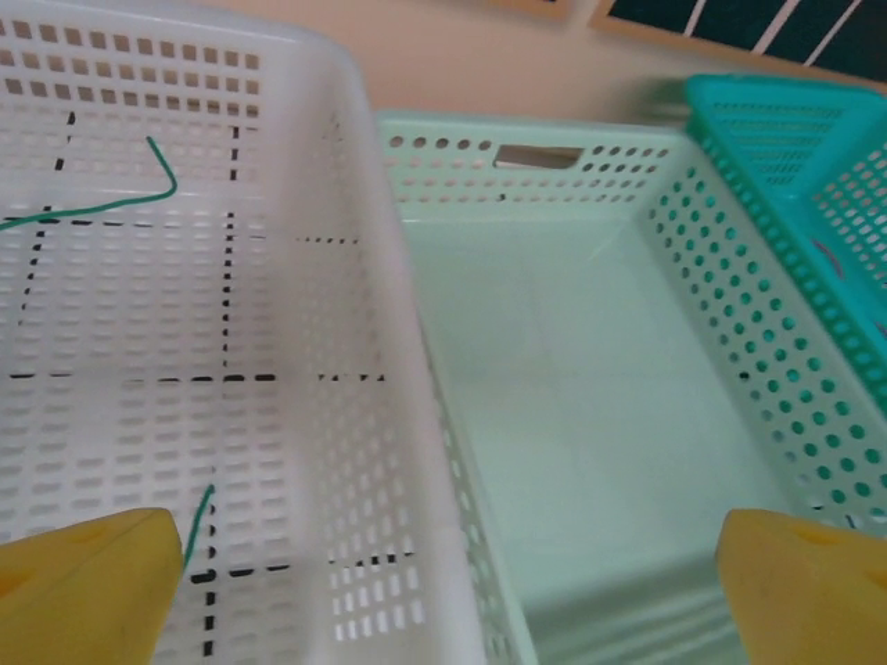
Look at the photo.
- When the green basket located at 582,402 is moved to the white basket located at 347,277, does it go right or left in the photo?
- left
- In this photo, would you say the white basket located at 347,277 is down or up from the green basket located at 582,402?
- up
